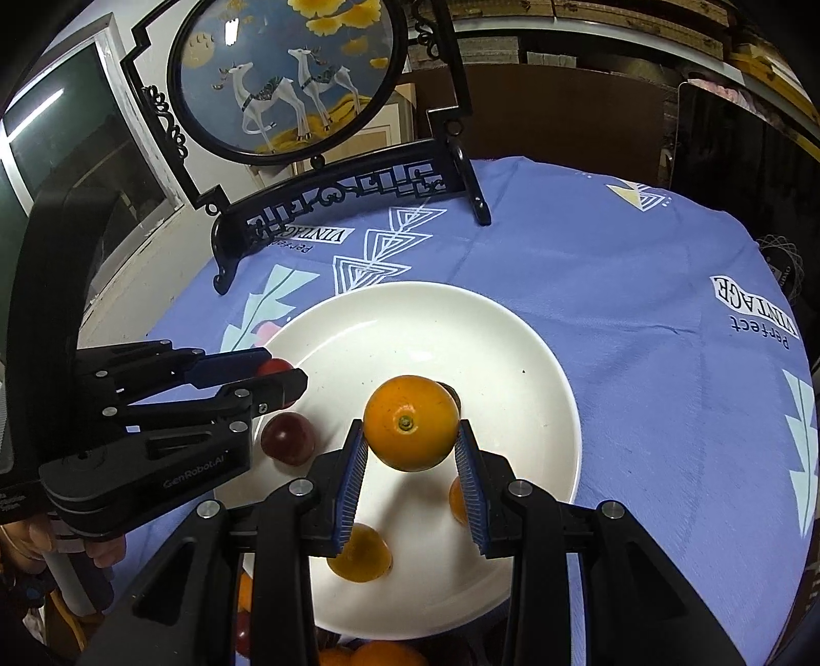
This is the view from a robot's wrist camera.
[request] Suppose the photo is turned upside down. Does the small red fruit at (288, 435) end up nearer the bottom than the yellow fruit at (365, 558)?
(1) yes (2) no
[reply] 1
[request] In a depth image where larger numbers mean farther from the camera, which would have the smaller value, the small red fruit at (288, 435) or the small orange at (411, 417)?
(1) the small red fruit (2) the small orange
[reply] 2
[request] Drag the blue patterned cloth at (661, 311) horizontally toward the nearest side edge of the frame. Which of its sides is at the back, right or left?
(1) left (2) right
[reply] 1
[request] With only the camera's flash as light, would the small red fruit at (288, 435) receive more flash light than the small orange at (411, 417)?
(1) yes (2) no
[reply] 2
[request] If you faced the camera, which of your ears, right or left, would be farther from the blue patterned cloth at (661, 311)?
(1) left (2) right
[reply] 2
